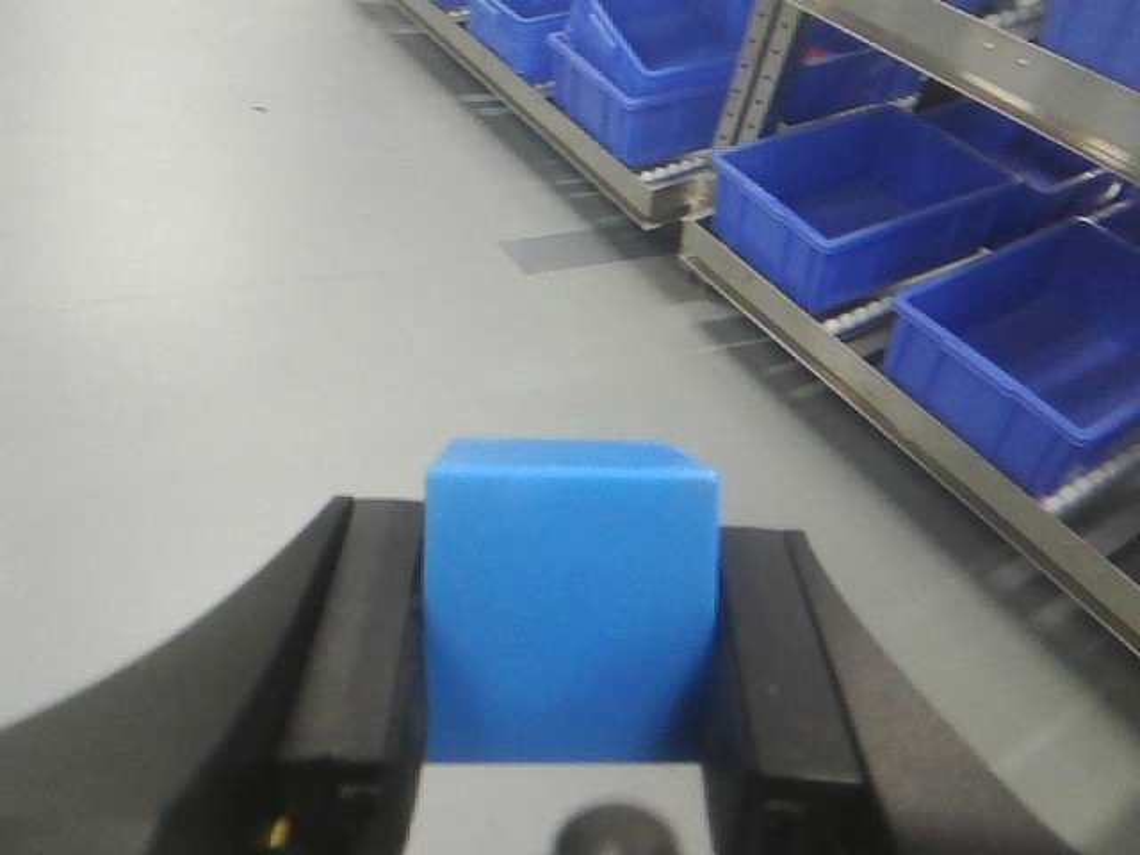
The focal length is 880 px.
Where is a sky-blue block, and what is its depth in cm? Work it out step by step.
Position in the image: (572, 553)
Edges: (424, 601), (716, 601)
Size in the image = 716 - 424 = 292 px
Physical size ≈ 3.6 cm
Distance = focal length × physical size / size in the image = 880 × 3.6 / 292 = 10.8 cm
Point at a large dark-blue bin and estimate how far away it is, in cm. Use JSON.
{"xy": [1016, 346], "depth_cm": 153.8}
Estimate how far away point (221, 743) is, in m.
0.071
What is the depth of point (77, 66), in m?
2.241
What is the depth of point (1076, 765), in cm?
121.5
